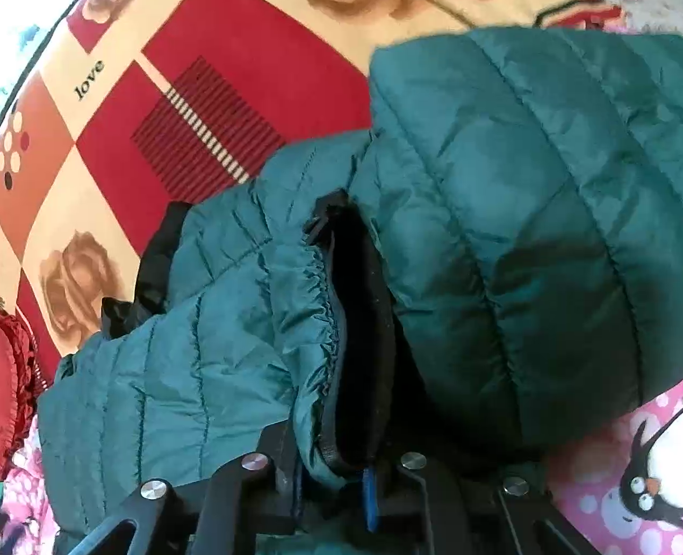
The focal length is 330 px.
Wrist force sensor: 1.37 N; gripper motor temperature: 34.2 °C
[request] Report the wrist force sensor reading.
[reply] The wrist force sensor reads 1.37 N.
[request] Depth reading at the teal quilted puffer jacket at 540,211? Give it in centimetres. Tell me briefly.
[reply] 8.1 centimeters.
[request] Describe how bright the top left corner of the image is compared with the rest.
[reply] The top left corner is very bright and washed out compared with the rest of the image.
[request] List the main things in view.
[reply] Quilted jacket, patterned fabrics, black gripper
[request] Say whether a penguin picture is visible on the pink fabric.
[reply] Yes, a penguin is pictured on the pink fabric.
